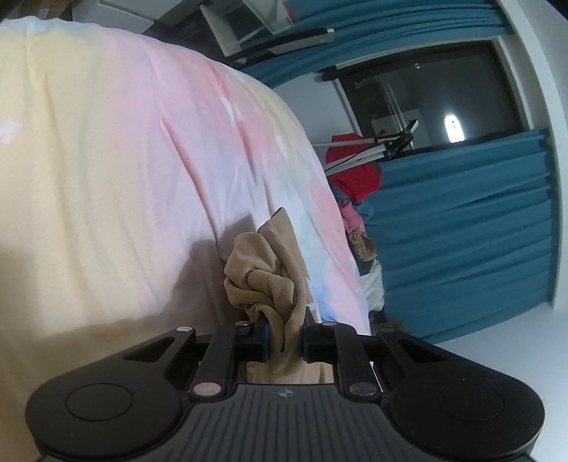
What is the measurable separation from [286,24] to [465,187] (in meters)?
1.657

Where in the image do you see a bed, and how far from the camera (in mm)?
(106,178), 157 mm

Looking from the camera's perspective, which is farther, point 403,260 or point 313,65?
point 403,260

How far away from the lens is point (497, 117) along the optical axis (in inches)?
58.16

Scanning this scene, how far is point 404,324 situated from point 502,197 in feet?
4.409

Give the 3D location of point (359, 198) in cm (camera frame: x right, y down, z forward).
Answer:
(43.6, -19.2, 150.8)

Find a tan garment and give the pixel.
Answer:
[269, 270]

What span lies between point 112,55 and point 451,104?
7.168 ft

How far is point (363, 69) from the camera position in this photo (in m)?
1.671

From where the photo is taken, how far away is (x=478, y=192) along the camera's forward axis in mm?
1562

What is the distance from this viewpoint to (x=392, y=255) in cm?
190.4

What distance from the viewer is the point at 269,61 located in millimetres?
1564

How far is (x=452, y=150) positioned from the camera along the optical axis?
153.6 centimetres

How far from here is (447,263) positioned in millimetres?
1791

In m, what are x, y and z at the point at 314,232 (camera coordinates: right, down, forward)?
(0.066, 0.003, 0.584)

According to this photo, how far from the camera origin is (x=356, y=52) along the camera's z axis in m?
1.469

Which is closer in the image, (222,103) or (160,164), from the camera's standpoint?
(160,164)

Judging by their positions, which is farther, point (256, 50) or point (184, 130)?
point (256, 50)

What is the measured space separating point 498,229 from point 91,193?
2305 millimetres
